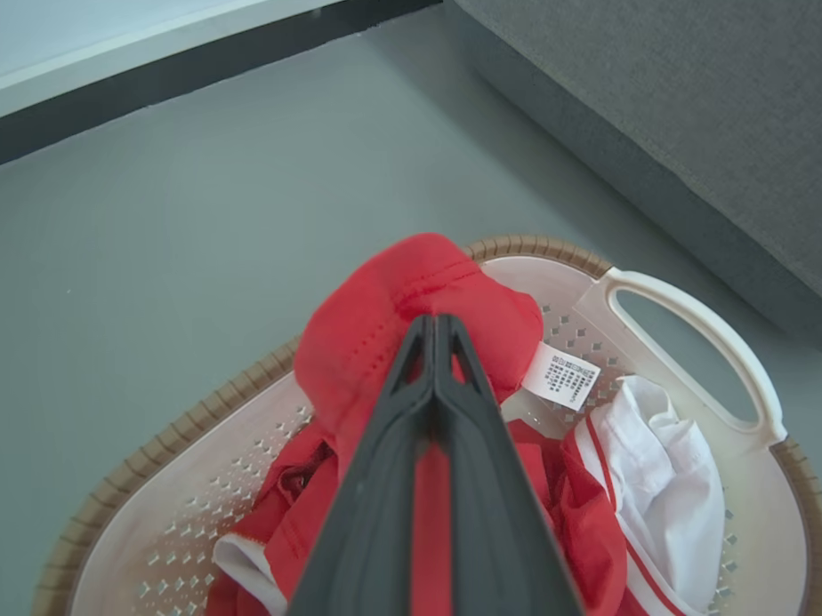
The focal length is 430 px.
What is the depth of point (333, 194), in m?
0.39
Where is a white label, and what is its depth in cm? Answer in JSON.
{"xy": [563, 375], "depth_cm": 20.4}
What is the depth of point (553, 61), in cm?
34.3
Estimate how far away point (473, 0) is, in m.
0.37
